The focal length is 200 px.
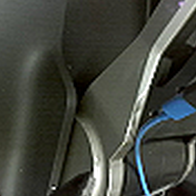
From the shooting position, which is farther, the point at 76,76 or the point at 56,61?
the point at 76,76

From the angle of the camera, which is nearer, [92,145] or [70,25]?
[92,145]

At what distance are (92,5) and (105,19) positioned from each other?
2.8 centimetres

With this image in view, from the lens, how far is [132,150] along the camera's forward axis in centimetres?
18.3

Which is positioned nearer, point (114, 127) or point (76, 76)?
point (114, 127)

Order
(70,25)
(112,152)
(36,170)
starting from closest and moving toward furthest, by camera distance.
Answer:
(112,152), (36,170), (70,25)

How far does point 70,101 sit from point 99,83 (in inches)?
1.34

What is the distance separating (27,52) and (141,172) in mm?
166

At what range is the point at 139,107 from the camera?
174 mm

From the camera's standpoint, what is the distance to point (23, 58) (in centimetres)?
20.7

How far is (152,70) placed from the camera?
17.6 cm

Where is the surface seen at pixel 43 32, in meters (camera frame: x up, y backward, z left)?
(0.069, -0.216, 0.057)

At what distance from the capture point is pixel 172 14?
16.8 centimetres

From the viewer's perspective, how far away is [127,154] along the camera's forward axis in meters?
0.183

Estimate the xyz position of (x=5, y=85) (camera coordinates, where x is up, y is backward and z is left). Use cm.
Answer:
(1.2, -20.1, 8.9)

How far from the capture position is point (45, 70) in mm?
212

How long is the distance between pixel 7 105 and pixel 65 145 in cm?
6.9

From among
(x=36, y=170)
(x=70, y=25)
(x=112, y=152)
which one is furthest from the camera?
(x=70, y=25)

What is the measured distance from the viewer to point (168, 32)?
0.561 feet

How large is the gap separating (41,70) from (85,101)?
0.056 meters

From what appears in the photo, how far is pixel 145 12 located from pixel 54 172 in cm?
30.8

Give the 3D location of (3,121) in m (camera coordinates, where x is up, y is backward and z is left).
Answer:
(-0.023, -0.204, 0.093)

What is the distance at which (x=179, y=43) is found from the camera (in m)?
0.175
